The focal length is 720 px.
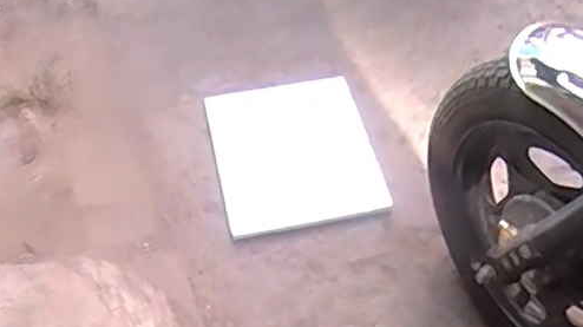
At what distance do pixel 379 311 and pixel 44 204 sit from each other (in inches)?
21.57

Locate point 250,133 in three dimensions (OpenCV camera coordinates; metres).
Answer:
(-0.072, -0.052, 1.278)

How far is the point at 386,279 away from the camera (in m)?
1.108

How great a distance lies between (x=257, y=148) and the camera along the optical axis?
1260mm

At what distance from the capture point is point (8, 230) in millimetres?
1112

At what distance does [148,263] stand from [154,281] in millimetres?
32

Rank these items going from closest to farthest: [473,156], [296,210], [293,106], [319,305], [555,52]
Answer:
1. [555,52]
2. [473,156]
3. [319,305]
4. [296,210]
5. [293,106]

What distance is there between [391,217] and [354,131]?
186mm

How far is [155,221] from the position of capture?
1.159 metres

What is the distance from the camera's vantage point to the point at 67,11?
150.3 centimetres

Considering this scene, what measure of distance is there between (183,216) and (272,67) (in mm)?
401

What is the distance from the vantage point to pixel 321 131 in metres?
1.285

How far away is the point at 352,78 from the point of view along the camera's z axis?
1.372 m

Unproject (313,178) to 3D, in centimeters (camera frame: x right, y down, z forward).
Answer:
(3.7, 2.6, 122.5)

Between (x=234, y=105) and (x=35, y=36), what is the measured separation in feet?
1.417

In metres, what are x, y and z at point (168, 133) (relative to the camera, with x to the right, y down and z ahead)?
(-0.214, -0.051, 1.259)

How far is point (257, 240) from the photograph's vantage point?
1155 mm

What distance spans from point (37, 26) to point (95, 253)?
579 mm

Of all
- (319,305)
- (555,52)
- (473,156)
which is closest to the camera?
(555,52)

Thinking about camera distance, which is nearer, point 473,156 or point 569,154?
point 569,154

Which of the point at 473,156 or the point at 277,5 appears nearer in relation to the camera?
the point at 473,156

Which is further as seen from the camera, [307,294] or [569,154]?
[307,294]

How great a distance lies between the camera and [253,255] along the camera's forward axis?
1.139 meters
